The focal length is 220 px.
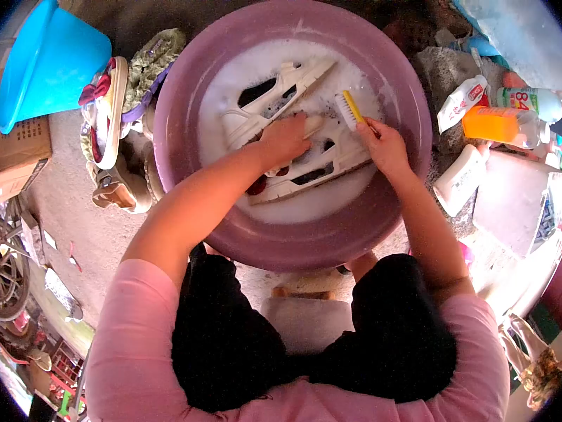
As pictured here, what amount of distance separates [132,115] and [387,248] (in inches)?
28.48

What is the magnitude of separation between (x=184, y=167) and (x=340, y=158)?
286 mm

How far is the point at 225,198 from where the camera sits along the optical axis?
272 mm

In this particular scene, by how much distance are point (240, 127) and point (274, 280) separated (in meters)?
0.42

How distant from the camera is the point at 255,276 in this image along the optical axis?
590 millimetres

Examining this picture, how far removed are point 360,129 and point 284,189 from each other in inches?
6.75

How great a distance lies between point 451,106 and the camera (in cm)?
23.4

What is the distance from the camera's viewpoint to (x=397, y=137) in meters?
0.30

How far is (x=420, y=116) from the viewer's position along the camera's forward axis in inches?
11.18

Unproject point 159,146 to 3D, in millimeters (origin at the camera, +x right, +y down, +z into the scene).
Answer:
(-195, -102, 293)

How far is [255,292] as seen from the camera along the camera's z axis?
615 mm

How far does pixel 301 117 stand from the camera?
350 mm

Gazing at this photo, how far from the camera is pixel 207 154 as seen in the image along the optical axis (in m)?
0.38

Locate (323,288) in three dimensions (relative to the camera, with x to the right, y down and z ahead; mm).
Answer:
(124, 230, 604)

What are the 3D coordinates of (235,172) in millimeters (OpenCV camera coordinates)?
(-59, -50, 276)

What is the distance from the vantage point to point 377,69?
0.30 meters
